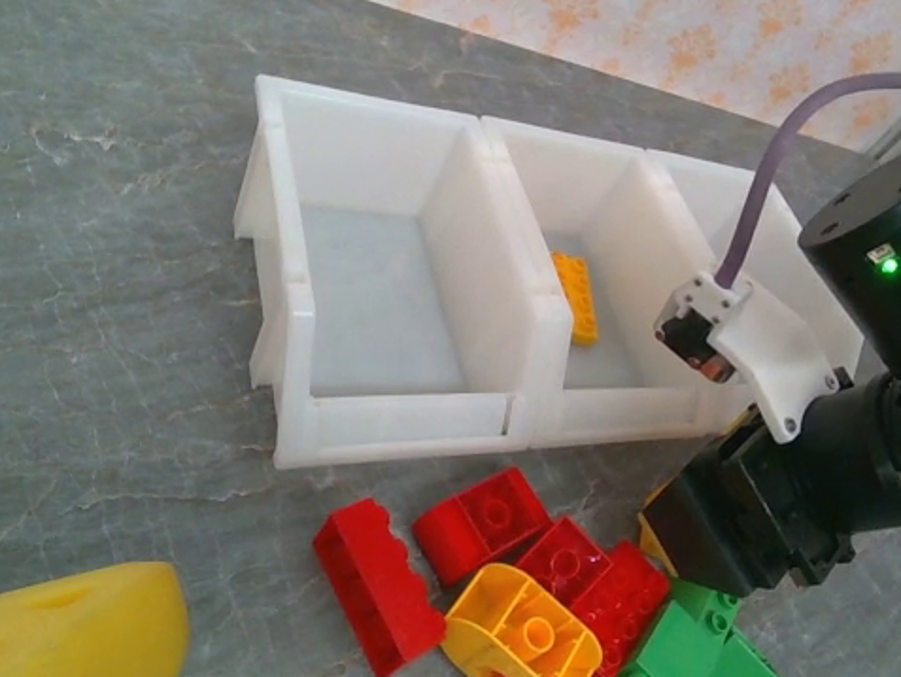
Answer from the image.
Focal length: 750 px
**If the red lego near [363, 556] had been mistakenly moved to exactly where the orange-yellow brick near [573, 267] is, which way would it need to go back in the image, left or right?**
Left.

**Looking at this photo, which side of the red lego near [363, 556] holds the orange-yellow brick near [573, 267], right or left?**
Right.

